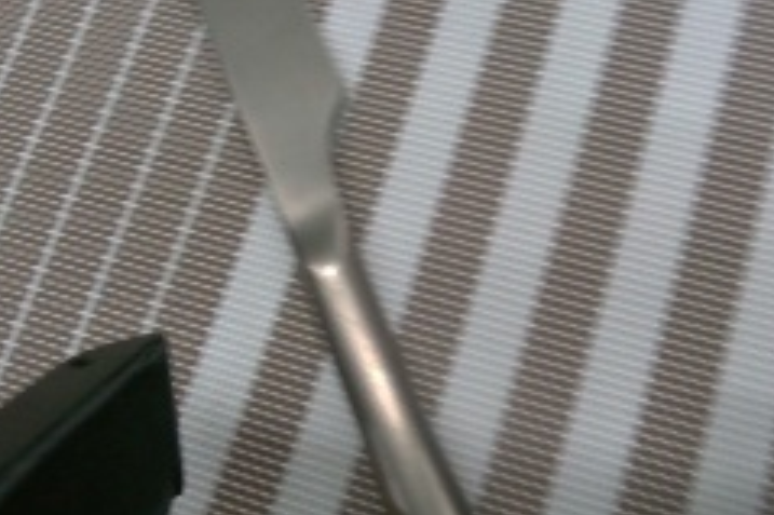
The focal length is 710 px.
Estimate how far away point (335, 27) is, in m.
0.140
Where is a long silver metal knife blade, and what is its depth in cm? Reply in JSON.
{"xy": [286, 85], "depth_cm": 13.8}
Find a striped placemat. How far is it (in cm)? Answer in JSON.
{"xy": [736, 147], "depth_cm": 12.8}
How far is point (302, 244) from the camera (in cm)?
12.9
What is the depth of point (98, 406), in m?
0.071
